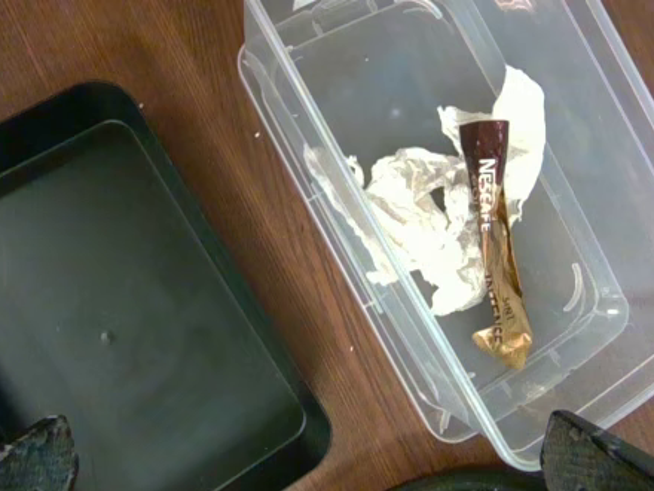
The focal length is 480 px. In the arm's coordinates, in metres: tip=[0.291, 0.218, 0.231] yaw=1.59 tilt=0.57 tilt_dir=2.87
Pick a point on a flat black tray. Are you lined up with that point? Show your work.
Flat black tray: at (104, 328)
Where the gripper would land: (248, 349)
Gap right in the picture ~ -0.094 m
Gap up in the picture ~ 0.014 m
Picture right, in the arm's axes = (cos(yaw), sin(yaw)) = (cos(1.59), sin(1.59)) = (-0.019, 1.000)
Picture up, in the arm's axes = (-sin(yaw), cos(yaw)) = (-1.000, -0.019)
Move = gap right * picture right + gap up * picture up = -0.094 * (-0.019, 1.000) + 0.014 * (-1.000, -0.019) = (-0.012, -0.094) m
Goal = tip + move = (0.291, 0.218) + (-0.012, -0.094) = (0.279, 0.124) m
Length of the move = sqrt((-0.012)**2 + (-0.094)**2) = 0.095 m
Lined up (within 0.02 m)? 0.095 >= 0.02, so no
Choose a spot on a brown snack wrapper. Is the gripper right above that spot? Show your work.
Brown snack wrapper: at (495, 237)
Where the gripper would land: (248, 349)
Gap right in the picture ~ 0.165 m
Gap up in the picture ~ 0.078 m
Picture right, in the arm's axes = (cos(yaw), sin(yaw)) = (cos(1.59), sin(1.59)) = (-0.019, 1.000)
Picture up, in the arm's axes = (-sin(yaw), cos(yaw)) = (-1.000, -0.019)
Move = gap right * picture right + gap up * picture up = 0.165 * (-0.019, 1.000) + 0.078 * (-1.000, -0.019) = (-0.081, 0.164) m
Goal = tip + move = (0.291, 0.218) + (-0.081, 0.164) = (0.210, 0.382) m
Length of the move = sqrt((-0.081)**2 + 0.164**2) = 0.183 m
Lined up (within 0.02 m)? 0.183 >= 0.02, so no
